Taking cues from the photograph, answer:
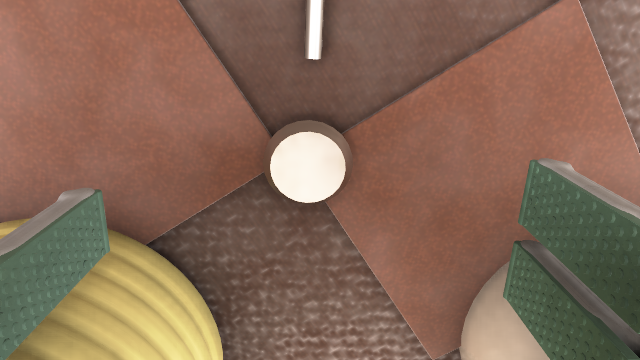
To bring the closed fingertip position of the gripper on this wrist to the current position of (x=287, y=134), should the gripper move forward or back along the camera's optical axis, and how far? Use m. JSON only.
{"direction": "forward", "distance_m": 0.033}

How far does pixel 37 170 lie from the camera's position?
8.68 inches

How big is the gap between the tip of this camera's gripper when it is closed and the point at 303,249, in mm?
70

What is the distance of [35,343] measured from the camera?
15.6 centimetres

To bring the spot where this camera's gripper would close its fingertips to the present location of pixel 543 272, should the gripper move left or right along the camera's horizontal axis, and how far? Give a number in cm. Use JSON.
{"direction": "right", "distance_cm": 8.1}

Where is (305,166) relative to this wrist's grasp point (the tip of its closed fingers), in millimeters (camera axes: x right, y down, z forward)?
(-4, -25, 38)

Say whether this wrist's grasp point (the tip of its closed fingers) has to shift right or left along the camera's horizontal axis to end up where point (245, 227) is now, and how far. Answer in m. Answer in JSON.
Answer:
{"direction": "left", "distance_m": 0.037}

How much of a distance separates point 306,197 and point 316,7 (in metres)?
0.087

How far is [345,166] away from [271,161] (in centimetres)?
3.5

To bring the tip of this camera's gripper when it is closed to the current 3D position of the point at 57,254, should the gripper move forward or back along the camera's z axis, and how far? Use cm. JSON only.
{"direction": "back", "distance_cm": 3.2}

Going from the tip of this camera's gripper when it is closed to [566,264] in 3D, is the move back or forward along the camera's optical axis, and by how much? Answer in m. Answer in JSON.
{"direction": "back", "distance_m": 0.031}

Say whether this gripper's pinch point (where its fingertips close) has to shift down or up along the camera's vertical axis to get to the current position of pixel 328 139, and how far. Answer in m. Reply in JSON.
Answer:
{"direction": "up", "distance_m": 0.037}

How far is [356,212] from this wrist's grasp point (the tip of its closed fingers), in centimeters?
6.0

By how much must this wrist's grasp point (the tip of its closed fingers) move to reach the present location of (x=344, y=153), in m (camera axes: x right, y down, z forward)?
(0.014, -0.031, 0.037)

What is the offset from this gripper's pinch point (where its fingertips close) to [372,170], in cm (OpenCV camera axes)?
(2.9, -2.3, 4.8)

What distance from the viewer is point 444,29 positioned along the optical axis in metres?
0.204

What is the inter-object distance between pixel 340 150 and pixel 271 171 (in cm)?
3.4

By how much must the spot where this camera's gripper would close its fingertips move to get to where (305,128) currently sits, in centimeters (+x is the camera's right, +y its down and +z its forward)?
(-0.4, -4.3, 3.3)

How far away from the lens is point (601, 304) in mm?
139

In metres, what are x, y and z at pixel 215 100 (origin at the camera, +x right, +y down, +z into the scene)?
(-0.049, -0.037, 0.210)
